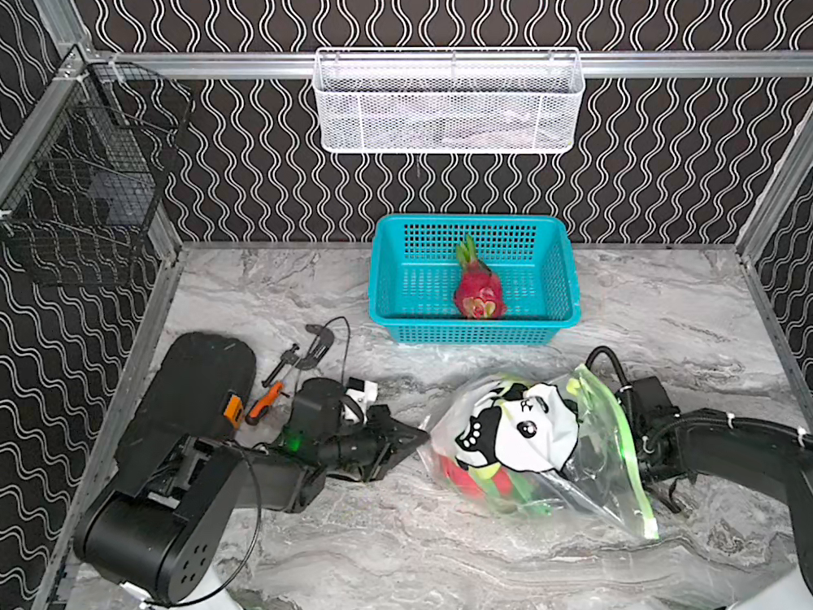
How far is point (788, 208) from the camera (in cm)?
115.1
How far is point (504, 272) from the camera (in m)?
1.177
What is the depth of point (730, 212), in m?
1.217
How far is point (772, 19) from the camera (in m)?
0.922
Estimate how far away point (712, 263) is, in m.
1.214
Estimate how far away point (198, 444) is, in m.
0.547
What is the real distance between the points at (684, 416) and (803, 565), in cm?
23.0
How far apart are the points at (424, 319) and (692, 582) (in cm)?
58.9
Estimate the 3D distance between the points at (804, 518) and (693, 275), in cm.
78.1
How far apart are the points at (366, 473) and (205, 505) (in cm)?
39.1
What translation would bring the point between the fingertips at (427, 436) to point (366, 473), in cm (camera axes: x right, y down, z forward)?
-8.6, 4.3, -4.8
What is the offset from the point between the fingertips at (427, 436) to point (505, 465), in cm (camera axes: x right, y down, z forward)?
10.1, 1.3, -11.9
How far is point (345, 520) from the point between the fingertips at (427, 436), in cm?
16.9
